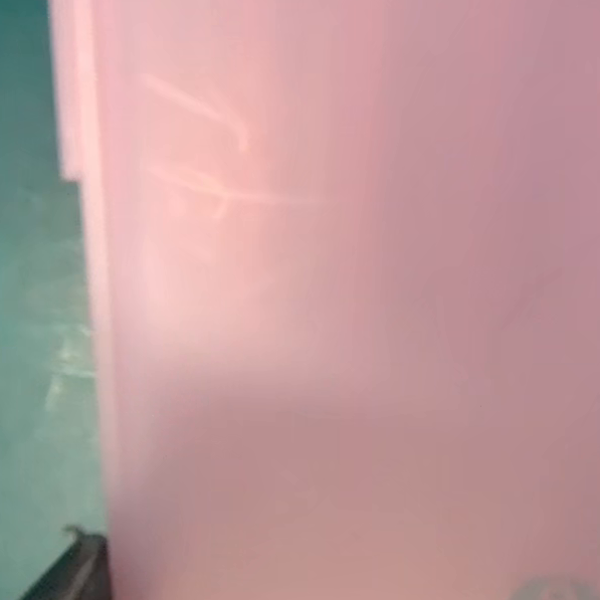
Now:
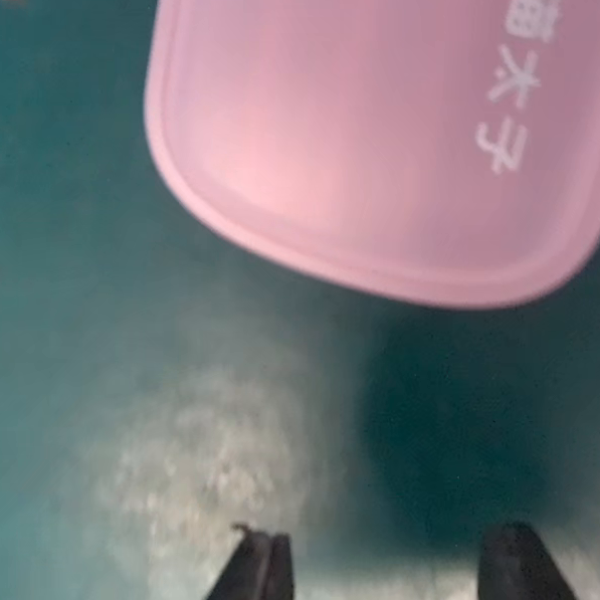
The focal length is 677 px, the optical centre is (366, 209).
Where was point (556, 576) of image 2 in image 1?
on the gripper
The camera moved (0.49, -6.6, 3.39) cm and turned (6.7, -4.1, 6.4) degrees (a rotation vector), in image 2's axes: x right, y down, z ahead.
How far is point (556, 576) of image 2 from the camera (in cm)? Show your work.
In image 1: it moves with the camera, so can't triangulate
Depth ≈ 8.1 cm
